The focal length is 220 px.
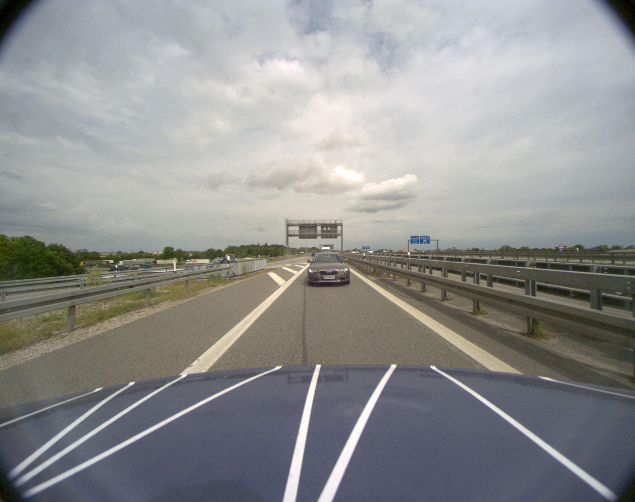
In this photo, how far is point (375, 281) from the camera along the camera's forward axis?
11.9 meters

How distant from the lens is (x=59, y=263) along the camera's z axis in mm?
71145

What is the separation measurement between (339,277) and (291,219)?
5294 cm

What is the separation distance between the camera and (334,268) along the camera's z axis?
1104cm

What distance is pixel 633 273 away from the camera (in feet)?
40.5

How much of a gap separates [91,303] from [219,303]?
3.05 m

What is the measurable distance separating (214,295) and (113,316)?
310cm

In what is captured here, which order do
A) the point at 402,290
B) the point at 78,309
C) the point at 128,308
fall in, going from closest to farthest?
the point at 78,309
the point at 128,308
the point at 402,290

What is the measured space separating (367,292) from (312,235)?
53952 millimetres

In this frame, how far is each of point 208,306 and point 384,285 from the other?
288 inches

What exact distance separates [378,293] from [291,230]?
2230 inches

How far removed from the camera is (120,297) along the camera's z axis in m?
5.63

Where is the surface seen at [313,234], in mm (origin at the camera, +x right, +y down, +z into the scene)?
(-1392, -5457, 62855)

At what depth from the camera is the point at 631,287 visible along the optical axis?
3.20 metres

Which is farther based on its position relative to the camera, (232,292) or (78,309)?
(232,292)

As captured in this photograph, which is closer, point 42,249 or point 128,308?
point 128,308

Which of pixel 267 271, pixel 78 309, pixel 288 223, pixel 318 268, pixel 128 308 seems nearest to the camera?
pixel 78 309

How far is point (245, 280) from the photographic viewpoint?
13282 millimetres

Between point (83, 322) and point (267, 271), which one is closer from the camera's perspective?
point (83, 322)

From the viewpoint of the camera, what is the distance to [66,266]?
76.4 m

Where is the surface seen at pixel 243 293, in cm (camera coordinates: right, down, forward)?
(-308, 161, 909)

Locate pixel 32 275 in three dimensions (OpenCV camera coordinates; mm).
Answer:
(-85333, 6443, 66599)

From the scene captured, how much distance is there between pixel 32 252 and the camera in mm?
66264
